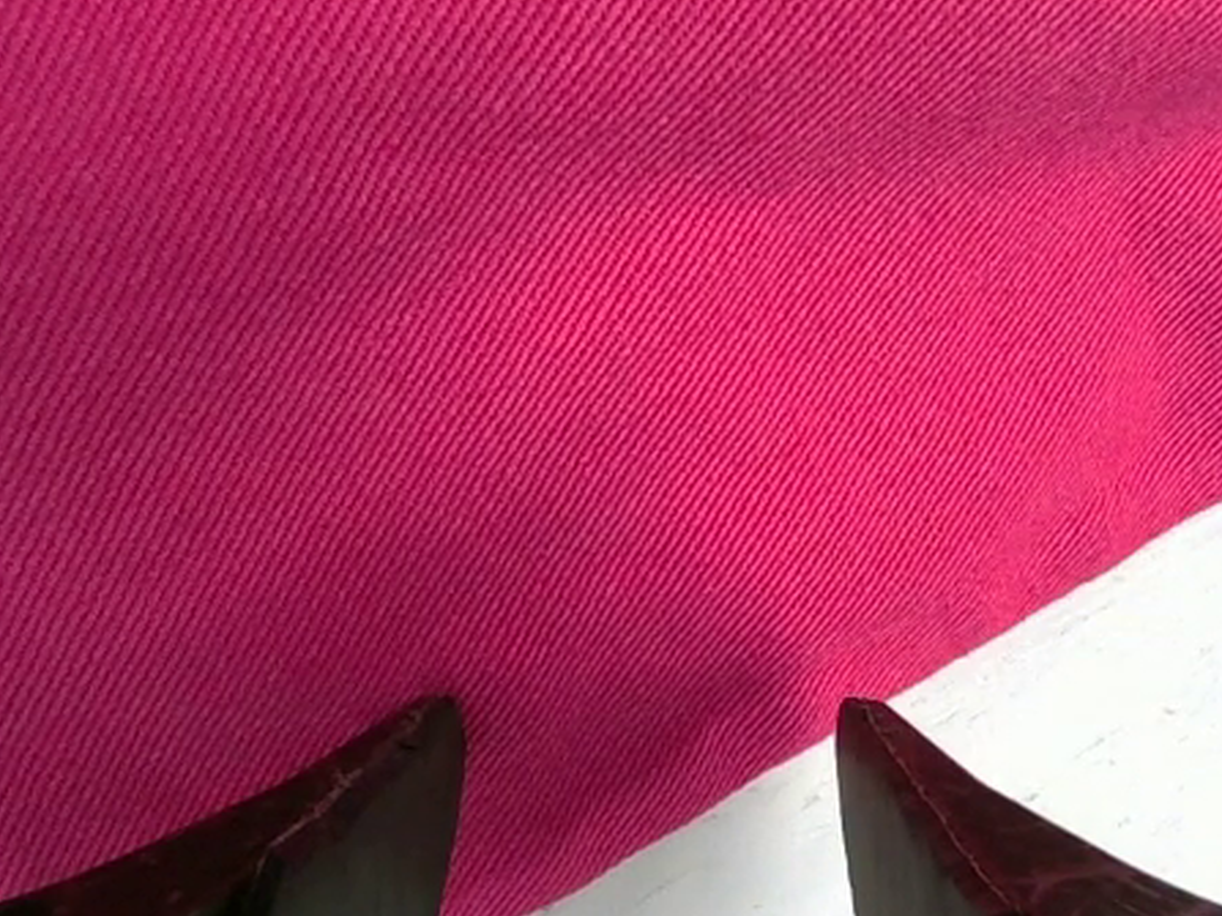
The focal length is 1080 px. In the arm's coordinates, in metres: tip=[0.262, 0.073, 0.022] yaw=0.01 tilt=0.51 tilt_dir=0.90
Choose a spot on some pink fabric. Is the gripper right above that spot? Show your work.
Pink fabric: at (632, 345)
Spot straight below the gripper: (634, 706)
Gap right in the image ≈ 0.002 m
Gap up in the image ≈ 0.051 m
Image right, in the arm's axes = (cos(yaw), sin(yaw)) = (cos(0.01), sin(0.01)) = (1.000, 0.010)
Image up, in the arm's axes = (-sin(yaw), cos(yaw)) = (-0.010, 1.000)
Move = gap right × image right + gap up × image up = 0.002 × (1.000, 0.010) + 0.051 × (-0.010, 1.000) = (0.001, 0.051) m
Target = tip + move = (0.262, 0.073) + (0.001, 0.051) = (0.263, 0.124) m
Length of the move = √(0.001² + 0.051²) = 0.051 m
Lined up (within 0.02 m)? 0.051 ≥ 0.02, so no
